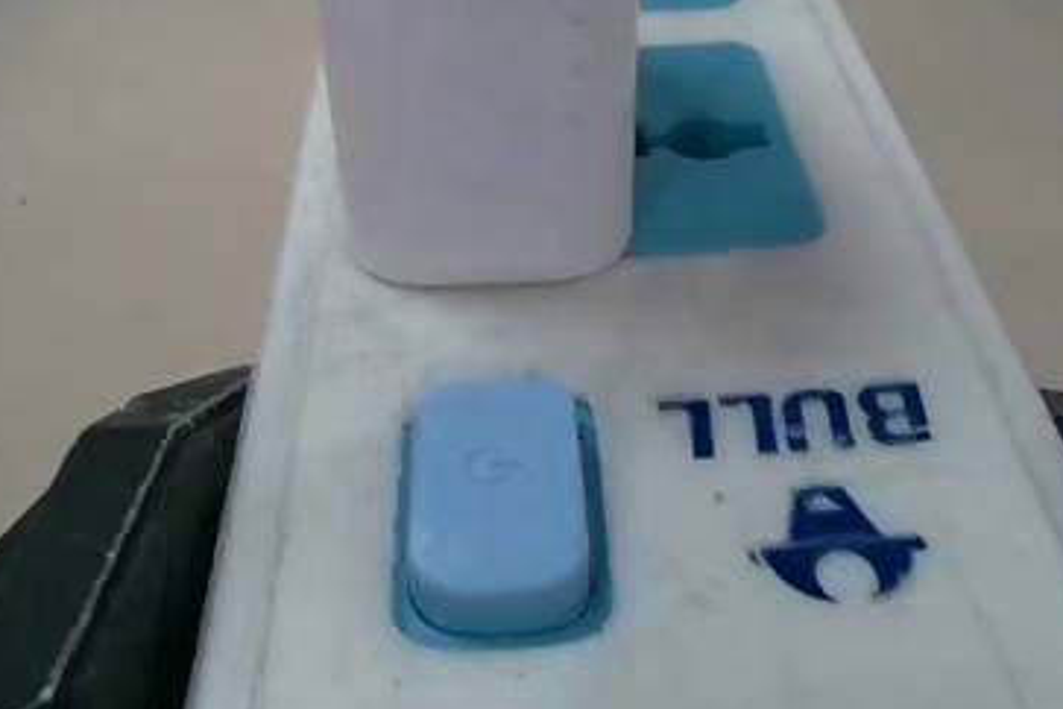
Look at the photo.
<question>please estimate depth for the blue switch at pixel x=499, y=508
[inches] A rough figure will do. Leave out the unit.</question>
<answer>3</answer>
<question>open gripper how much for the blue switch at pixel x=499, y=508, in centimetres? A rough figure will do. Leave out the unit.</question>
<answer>1</answer>
